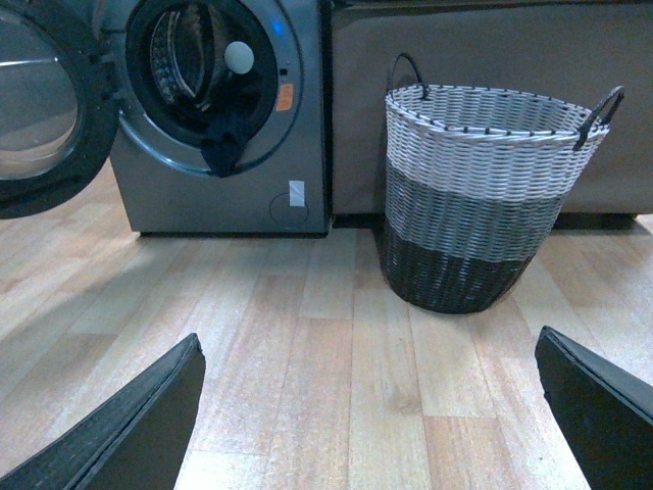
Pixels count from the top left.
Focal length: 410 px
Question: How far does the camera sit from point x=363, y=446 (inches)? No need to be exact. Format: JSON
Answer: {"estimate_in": 26}

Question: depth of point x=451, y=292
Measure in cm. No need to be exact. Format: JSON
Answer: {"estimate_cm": 90}

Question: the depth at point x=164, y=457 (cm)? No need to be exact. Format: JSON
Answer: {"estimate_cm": 8}

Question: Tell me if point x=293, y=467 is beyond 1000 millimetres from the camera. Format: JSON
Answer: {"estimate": false}

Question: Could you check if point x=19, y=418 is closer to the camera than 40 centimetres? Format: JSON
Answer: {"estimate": false}

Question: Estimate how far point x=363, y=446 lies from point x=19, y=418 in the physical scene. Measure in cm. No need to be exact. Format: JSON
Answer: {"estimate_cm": 61}

